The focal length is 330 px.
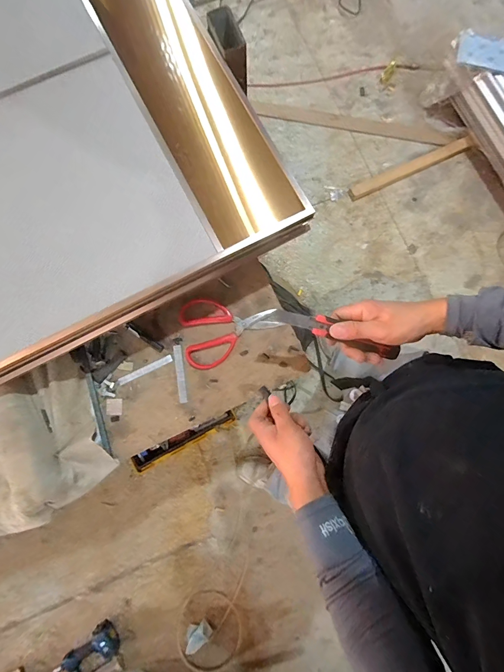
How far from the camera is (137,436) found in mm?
578

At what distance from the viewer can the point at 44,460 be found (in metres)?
0.524

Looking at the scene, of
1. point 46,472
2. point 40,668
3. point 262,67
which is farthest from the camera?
point 262,67

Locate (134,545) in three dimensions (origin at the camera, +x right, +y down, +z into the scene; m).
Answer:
(-0.492, 0.875, 1.368)

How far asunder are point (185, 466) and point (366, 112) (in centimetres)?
198.1

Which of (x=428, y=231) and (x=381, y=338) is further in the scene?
(x=428, y=231)

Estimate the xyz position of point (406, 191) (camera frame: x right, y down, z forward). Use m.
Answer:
(0.779, -0.729, 1.651)

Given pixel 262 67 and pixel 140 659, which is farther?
pixel 262 67

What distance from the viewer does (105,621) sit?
4.297ft

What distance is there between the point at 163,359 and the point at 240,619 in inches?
52.30

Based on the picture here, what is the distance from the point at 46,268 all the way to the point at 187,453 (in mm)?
1018

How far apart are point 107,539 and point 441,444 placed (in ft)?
4.909

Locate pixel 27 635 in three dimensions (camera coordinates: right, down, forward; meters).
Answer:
(-0.889, 1.185, 1.295)

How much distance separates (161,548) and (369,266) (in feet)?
5.098

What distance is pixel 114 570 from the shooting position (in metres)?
1.331

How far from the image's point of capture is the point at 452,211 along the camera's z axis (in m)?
1.650

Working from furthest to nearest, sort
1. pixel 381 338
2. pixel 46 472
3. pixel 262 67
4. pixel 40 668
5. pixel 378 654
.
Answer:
pixel 262 67, pixel 40 668, pixel 46 472, pixel 381 338, pixel 378 654

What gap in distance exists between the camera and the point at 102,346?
0.593 m

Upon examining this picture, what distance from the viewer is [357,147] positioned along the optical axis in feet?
5.600

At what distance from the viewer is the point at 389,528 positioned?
0.347 metres

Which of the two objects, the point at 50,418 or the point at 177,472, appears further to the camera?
the point at 177,472

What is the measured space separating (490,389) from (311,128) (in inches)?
69.60

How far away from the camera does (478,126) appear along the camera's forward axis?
1.602 m
